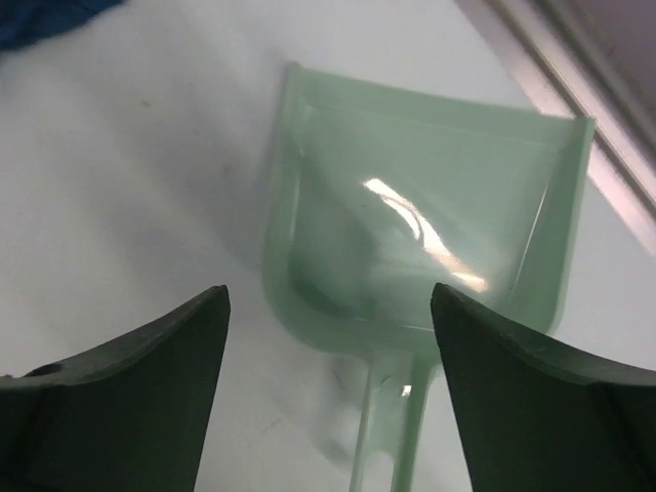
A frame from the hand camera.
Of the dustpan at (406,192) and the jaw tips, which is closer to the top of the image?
the dustpan at (406,192)
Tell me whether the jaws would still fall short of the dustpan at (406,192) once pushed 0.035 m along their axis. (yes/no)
yes
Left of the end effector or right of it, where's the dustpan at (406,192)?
right
